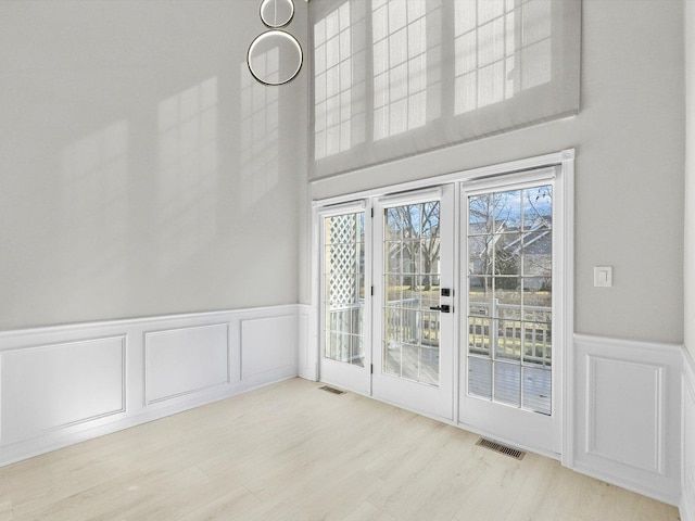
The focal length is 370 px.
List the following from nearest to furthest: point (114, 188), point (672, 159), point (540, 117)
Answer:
point (672, 159), point (540, 117), point (114, 188)

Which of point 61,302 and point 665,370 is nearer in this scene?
point 665,370

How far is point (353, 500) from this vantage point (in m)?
2.14

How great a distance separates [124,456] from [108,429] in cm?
49

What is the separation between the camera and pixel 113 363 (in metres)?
3.03

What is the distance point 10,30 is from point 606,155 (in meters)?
4.10

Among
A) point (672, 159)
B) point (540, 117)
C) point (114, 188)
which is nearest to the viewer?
point (672, 159)

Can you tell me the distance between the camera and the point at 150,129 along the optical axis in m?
3.23

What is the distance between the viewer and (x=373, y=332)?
3.71m

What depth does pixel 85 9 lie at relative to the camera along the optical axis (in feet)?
9.47

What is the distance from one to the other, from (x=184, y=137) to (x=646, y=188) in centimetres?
359

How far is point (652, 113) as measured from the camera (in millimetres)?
2176

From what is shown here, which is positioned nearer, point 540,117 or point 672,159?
point 672,159

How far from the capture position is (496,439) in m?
2.81

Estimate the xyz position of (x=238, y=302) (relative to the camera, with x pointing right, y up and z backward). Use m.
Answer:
(-1.14, -0.44, -3.88)

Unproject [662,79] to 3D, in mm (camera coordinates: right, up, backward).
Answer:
(1818, 1042, -2139)

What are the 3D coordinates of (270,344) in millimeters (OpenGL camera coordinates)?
(-857, -942, -4152)

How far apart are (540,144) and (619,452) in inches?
80.2

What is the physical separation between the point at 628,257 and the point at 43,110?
4.10m

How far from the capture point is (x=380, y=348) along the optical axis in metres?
3.64

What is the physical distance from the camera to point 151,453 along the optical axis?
2674mm

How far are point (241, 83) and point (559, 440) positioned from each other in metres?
4.19

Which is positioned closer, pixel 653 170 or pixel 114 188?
pixel 653 170
